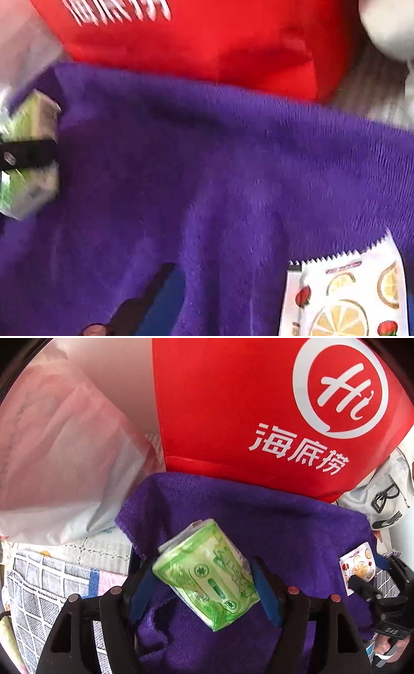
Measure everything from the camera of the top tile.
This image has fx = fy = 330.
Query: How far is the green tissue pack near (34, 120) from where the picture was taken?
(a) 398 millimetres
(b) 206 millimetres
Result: (b) 206 millimetres
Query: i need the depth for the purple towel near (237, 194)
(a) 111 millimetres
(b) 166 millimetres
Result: (b) 166 millimetres
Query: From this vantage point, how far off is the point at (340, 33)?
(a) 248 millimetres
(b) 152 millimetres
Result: (b) 152 millimetres
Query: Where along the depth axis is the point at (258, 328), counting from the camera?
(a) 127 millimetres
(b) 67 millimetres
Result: (a) 127 millimetres
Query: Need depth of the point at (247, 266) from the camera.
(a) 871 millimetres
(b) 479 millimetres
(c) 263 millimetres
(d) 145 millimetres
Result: (d) 145 millimetres
